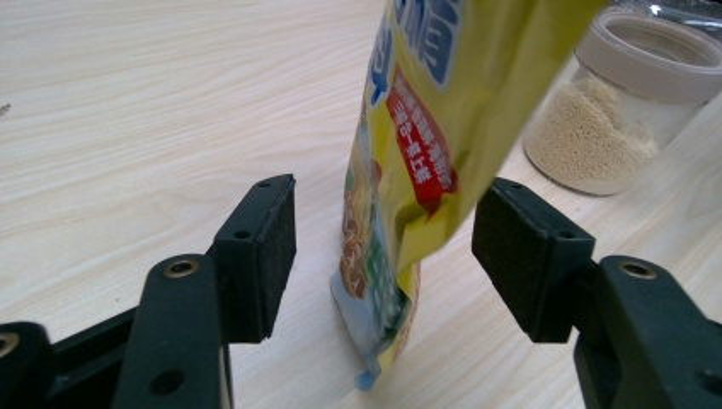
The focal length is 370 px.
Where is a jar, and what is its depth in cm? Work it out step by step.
Location: (615, 113)
Edge pixels: (573, 72), (674, 135)
Span in the image = √((674 − 573)² + (135 − 72)²) = 119 px
Real span ≈ 6.9 cm
Depth = focal length × real span ÷ span in the image = 370 × 6.9 ÷ 119 = 21.5 cm
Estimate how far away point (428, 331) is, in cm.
17.6
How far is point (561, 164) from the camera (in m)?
0.246
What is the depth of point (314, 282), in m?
0.187
